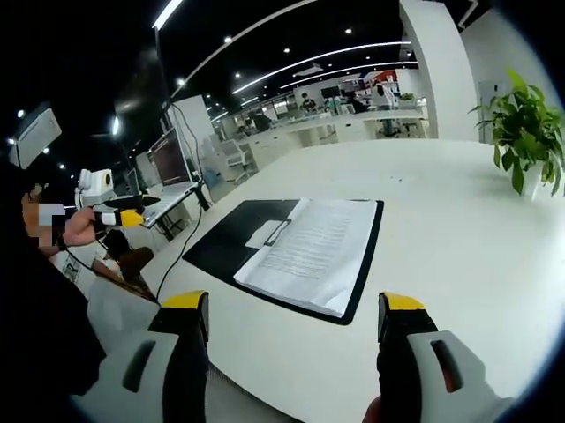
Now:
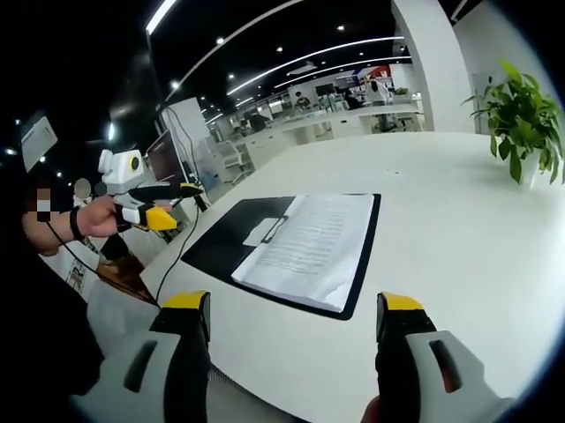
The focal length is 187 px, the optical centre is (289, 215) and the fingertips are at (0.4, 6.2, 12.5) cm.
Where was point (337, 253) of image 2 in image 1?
[339, 259]
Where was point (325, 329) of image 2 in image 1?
[325, 333]
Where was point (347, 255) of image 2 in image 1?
[349, 261]
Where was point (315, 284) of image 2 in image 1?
[317, 288]
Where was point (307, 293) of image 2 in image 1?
[309, 297]
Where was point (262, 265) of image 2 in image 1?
[264, 268]
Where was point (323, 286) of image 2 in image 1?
[324, 291]
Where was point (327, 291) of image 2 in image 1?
[329, 296]
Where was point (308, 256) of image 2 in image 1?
[310, 260]
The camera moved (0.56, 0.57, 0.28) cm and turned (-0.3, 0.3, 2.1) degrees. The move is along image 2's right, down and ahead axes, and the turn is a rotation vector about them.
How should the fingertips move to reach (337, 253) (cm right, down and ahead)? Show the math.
Match in image 1: (339, 259)
Lens distortion: small
Corrected for the turn = (339, 259) rotated by (0.3, -0.3, -2.1) degrees = (339, 256)
Parallax in y = 256 - 253 = 3 px, too small to triangulate
Depth ~ 30.0 cm
Right of the camera ~ 7.9 cm
Down from the camera ~ 6.4 cm
Offset = (right, down, depth) - fingertips = (7.9, 6.4, 30.0) - (0.4, 6.2, 12.5) = (7.5, 0.2, 17.5) cm
Between the fingers? no
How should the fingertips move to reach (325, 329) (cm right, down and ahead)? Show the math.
Match in image 1: (325, 333)
Lens distortion: too large to triangulate
Depth ~ 20.6 cm
Right of the camera ~ 4.6 cm
Down from the camera ~ 14.7 cm
Offset = (right, down, depth) - fingertips = (4.6, 14.7, 20.6) - (0.4, 6.2, 12.5) = (4.2, 8.5, 8.1) cm
Between the fingers? no
